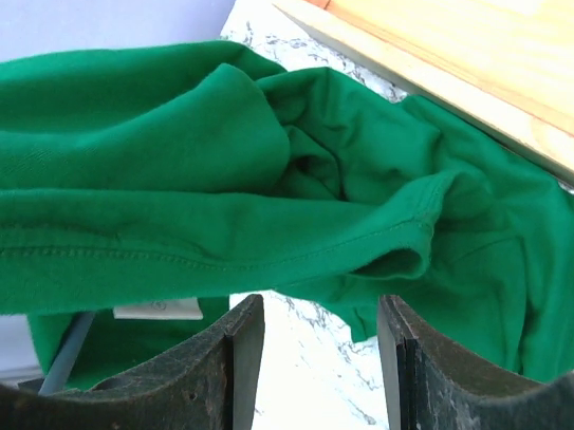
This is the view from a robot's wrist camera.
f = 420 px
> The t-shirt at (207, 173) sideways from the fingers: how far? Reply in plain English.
The horizontal offset in the image from the tool tip to the t-shirt at (207, 173) is 59 mm left.
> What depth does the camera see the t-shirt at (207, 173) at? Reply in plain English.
The range from the camera to the t-shirt at (207, 173) is 211 mm.
